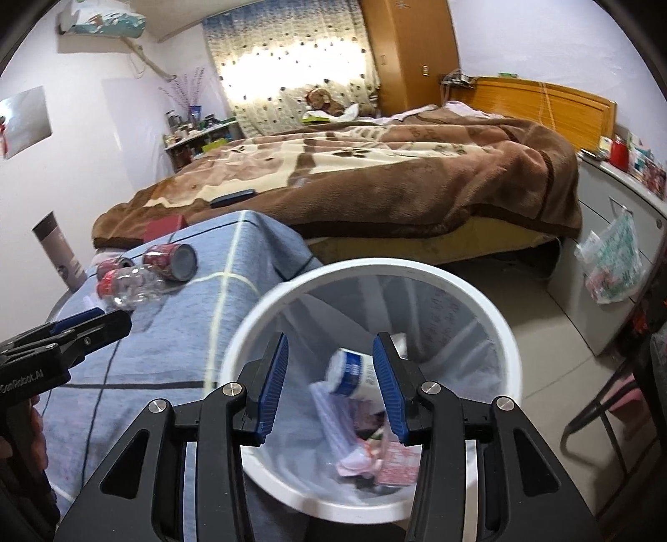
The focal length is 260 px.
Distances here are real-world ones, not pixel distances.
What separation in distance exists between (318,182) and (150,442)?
62.6 cm

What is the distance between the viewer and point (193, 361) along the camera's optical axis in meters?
0.206

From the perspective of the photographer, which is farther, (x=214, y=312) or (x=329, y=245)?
(x=329, y=245)

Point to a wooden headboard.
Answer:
[542, 104]

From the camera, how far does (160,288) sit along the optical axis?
0.282 meters

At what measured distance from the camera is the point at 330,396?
0.253m

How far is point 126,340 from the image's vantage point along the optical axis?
24.1 cm

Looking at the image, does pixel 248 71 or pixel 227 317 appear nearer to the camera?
pixel 227 317

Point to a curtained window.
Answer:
[283,63]

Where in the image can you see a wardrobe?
(408, 54)

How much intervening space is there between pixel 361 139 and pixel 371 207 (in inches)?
26.26

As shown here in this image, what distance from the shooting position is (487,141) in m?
0.691

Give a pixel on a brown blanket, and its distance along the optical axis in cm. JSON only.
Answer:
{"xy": [396, 179], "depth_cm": 57.4}

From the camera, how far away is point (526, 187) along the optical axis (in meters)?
0.525

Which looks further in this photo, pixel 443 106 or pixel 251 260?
pixel 443 106

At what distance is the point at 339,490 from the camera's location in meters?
0.157

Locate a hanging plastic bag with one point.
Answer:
(613, 259)

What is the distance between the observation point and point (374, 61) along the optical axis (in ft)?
5.847

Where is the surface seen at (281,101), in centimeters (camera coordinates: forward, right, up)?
(209.9, -45.6, 175.2)

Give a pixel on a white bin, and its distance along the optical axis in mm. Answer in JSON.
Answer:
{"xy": [506, 334], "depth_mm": 164}

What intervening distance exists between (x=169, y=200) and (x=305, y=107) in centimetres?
200.4

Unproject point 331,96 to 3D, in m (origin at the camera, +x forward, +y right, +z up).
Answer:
(2.046, 0.041, 1.742)

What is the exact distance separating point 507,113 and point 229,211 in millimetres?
1551
